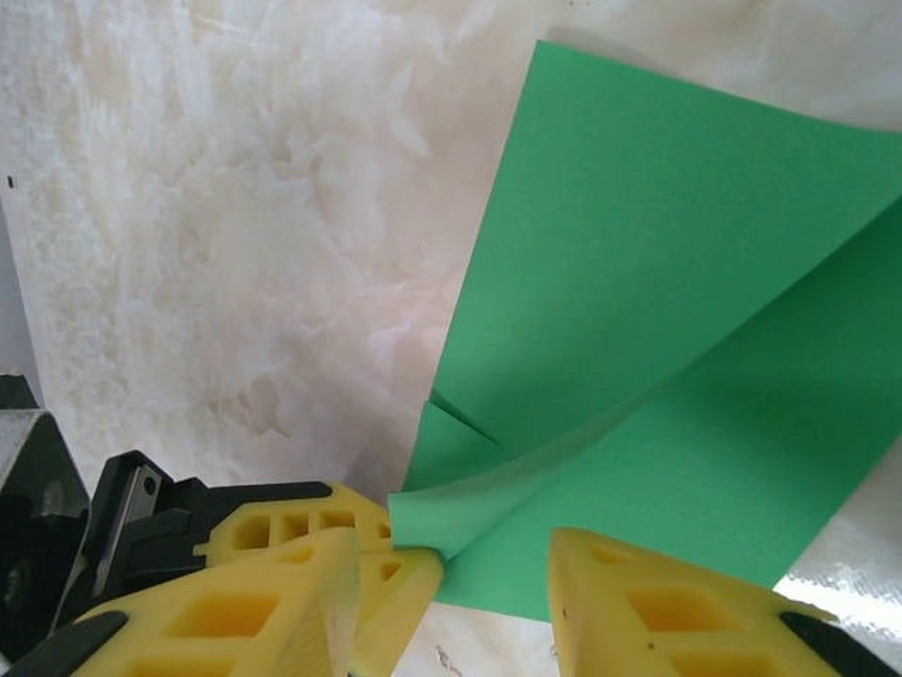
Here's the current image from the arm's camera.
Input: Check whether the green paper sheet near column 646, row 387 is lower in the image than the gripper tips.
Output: No
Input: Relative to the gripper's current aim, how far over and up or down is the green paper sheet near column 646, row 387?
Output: Right: 1.6 inches; up: 0.5 inches
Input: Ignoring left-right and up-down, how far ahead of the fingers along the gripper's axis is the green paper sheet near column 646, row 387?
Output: 1.4 inches
